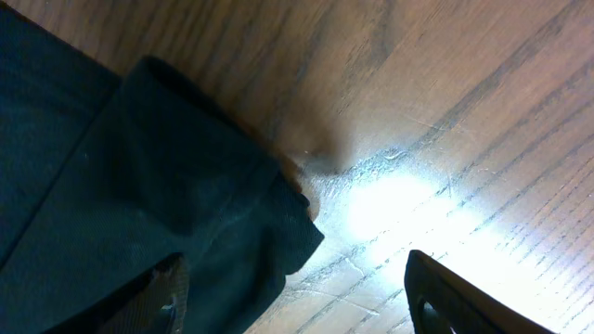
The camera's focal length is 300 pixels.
(1) Of the spot at pixel (537, 276) and the spot at pixel (315, 72), which sits deeper in the scene?
Solution: Seen from the camera, of the spot at pixel (537, 276) and the spot at pixel (315, 72) the further one is the spot at pixel (537, 276).
(2) Report the depth value at the spot at pixel (381, 63).
Solution: Looking through the camera, the spot at pixel (381, 63) is about 11.4 centimeters away.
(3) So how far away from us is the spot at pixel (293, 173) in this picture?
Solution: From the viewpoint of this photo, the spot at pixel (293, 173) is 12.7 centimeters away.
(4) What distance is the spot at pixel (165, 102) from the camera at?
Solution: In this image, the depth of the spot at pixel (165, 102) is roughly 11.6 centimeters.
(5) Estimate how far from the lens the spot at pixel (216, 83) is.
Solution: The z-distance from the camera to the spot at pixel (216, 83) is 11.5 centimeters.
